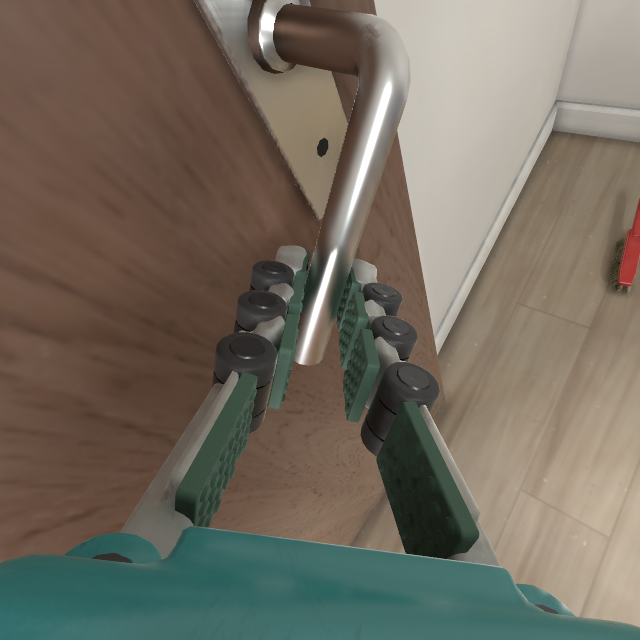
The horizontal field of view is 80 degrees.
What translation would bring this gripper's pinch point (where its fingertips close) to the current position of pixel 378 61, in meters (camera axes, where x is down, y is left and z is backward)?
(-0.066, -0.016, 0.040)

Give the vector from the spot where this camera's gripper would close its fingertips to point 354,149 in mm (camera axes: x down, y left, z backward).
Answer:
(-44, -10, 30)

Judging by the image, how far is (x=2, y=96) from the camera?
9.6cm

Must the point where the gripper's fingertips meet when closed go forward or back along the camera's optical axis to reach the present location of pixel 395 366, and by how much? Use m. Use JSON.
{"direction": "back", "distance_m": 0.050}

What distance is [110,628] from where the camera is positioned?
0.108 feet

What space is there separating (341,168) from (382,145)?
14 millimetres

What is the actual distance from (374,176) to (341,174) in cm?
1.1

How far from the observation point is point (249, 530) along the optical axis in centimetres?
37.6

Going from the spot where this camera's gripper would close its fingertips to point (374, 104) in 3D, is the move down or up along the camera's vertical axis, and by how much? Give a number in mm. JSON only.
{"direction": "up", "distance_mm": 55}

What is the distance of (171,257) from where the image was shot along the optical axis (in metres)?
0.157

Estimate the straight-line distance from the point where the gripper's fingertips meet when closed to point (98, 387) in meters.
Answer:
0.102

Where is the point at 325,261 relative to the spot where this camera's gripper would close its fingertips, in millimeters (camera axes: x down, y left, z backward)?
(-12, -1, 14)

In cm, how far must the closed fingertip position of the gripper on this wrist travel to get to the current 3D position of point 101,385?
10.1

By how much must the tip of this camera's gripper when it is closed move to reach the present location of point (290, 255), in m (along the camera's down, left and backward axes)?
(-0.016, 0.012, 0.002)

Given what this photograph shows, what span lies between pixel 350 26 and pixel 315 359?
0.117 m

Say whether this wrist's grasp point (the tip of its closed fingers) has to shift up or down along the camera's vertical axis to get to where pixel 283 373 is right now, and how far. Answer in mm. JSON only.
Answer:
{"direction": "down", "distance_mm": 23}

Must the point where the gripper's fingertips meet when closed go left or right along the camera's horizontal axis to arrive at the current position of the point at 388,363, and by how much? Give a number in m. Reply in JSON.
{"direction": "right", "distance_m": 0.018}

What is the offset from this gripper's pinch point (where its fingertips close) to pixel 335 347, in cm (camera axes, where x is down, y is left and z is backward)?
(3.2, -1.2, -17.4)

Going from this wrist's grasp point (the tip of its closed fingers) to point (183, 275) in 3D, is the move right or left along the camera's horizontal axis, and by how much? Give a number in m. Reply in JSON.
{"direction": "left", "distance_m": 0.060}

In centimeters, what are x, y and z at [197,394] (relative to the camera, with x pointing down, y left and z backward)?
(4.2, 6.8, -21.2)
